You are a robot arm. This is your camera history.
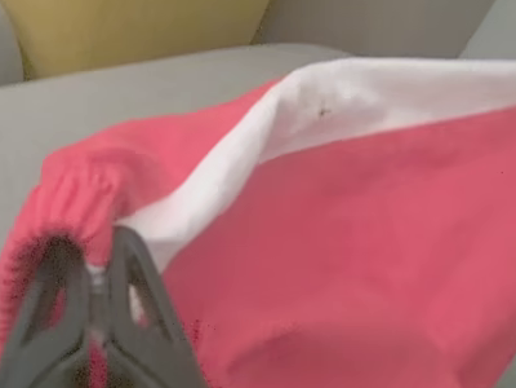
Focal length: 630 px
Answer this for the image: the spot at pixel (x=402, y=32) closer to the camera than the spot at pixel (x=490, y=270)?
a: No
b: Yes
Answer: a
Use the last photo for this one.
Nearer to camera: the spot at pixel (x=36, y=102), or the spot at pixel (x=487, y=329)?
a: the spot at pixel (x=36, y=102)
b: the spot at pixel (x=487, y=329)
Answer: b
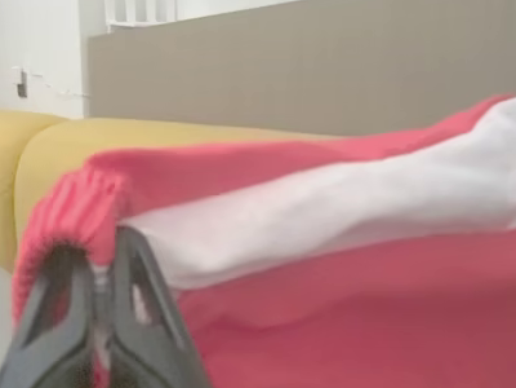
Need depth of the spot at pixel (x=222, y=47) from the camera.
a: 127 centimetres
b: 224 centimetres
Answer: a
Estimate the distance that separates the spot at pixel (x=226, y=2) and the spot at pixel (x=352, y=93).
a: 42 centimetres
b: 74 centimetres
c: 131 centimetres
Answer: b
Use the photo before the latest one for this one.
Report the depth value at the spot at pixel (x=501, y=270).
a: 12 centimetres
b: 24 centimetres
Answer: b
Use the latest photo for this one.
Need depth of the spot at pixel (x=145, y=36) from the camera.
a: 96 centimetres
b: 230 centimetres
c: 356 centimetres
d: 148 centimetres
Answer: d
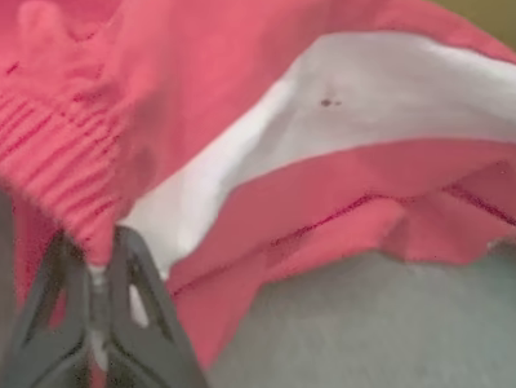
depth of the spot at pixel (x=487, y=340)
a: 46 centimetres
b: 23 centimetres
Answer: b
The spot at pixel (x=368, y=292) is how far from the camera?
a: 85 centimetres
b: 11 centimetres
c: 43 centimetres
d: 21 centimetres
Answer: d
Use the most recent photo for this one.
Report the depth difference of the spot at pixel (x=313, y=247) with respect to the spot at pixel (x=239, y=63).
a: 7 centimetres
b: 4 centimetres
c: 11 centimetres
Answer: b
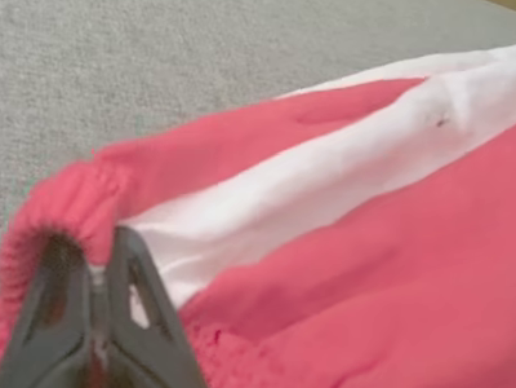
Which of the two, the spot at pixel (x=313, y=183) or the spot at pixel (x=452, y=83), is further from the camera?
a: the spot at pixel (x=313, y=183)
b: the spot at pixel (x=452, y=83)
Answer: b
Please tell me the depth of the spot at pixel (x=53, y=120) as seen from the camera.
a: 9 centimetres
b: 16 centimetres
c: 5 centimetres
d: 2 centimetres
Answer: b
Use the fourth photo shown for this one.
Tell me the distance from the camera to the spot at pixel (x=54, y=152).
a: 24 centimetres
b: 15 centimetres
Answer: b
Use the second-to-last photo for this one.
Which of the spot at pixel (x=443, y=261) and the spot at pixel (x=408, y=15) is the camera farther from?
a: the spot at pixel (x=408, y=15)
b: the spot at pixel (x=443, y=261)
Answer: b
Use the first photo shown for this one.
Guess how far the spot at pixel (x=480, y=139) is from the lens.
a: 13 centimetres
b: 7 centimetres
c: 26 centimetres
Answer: c
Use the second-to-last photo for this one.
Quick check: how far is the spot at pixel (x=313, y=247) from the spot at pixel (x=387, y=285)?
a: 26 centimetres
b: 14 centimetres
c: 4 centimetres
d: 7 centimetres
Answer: c
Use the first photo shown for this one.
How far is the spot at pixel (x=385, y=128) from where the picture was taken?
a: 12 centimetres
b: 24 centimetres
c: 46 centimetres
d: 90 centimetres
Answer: b
